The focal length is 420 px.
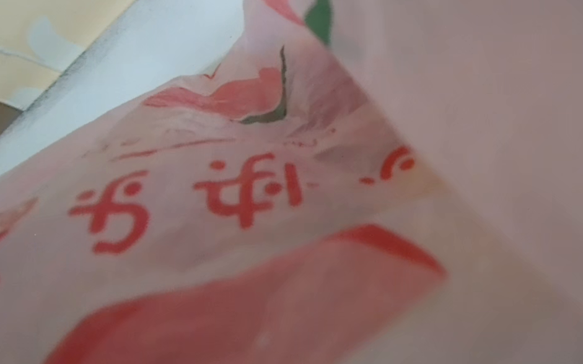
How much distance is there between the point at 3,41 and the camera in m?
0.406

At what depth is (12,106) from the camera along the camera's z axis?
1.607 ft

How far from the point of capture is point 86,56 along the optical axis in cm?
37.7

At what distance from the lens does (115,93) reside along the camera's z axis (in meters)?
0.324

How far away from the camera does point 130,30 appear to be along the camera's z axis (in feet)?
1.095

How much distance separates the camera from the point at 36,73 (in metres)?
0.450
